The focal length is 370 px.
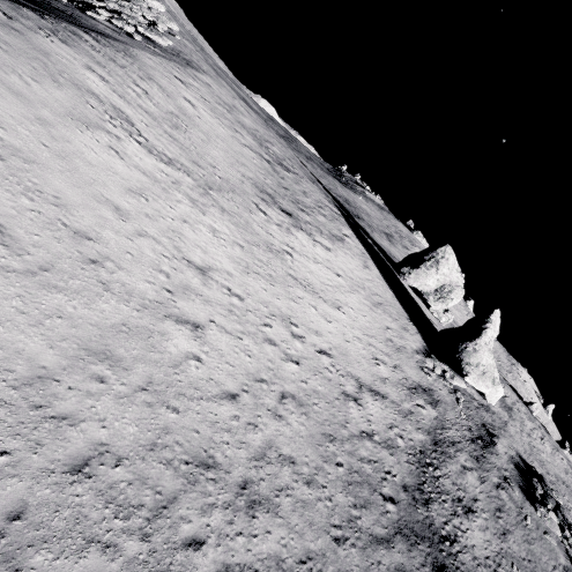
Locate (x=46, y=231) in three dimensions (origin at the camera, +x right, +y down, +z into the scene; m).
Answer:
(-6.83, -1.56, 10.76)

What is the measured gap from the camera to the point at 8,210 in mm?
10131

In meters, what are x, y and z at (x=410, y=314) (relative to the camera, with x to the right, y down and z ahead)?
(11.49, 2.63, 33.66)

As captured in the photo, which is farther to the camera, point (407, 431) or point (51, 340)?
point (407, 431)

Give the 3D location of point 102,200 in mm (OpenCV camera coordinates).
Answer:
(-6496, -3040, 13270)

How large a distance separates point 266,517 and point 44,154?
13304 mm

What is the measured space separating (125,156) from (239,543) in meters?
14.7

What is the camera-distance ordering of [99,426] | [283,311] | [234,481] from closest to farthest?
[99,426], [234,481], [283,311]

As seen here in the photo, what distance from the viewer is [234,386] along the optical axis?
43.2 ft

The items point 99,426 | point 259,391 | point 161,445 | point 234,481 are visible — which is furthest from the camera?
point 259,391

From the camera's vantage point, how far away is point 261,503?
11063 millimetres

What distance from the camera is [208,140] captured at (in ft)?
77.9

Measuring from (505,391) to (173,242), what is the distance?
39855 millimetres

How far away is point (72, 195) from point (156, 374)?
654 cm

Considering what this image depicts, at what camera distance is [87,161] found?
13.7 m

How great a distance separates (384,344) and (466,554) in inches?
470

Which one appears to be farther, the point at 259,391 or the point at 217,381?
the point at 259,391

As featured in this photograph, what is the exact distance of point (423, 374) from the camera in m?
26.3

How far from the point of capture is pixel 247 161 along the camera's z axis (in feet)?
89.8

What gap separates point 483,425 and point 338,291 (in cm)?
1489

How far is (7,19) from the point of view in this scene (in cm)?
1497

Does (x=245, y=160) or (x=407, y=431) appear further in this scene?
(x=245, y=160)

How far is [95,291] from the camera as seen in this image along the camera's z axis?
1099 centimetres
